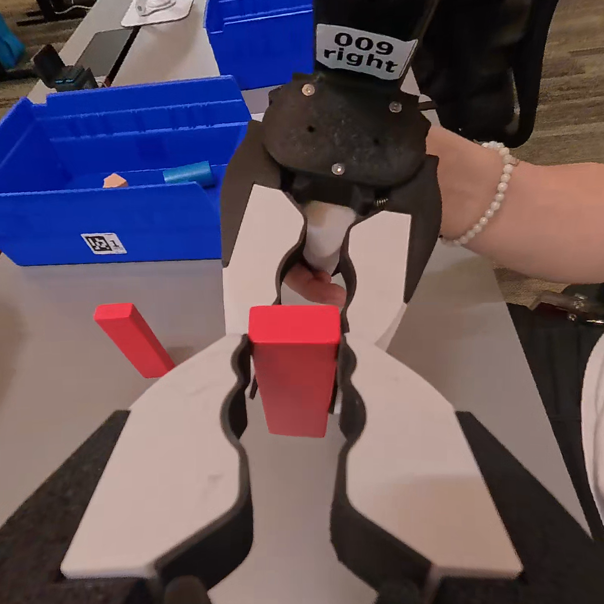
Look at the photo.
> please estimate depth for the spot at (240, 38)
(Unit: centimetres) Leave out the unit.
76.0
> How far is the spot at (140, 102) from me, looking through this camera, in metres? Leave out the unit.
0.562
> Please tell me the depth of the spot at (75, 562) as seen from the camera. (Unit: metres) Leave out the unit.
0.056
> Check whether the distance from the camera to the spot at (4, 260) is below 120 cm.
Yep
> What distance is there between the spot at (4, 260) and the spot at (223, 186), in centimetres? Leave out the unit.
47.6
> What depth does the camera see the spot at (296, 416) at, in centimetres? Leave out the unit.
17.4
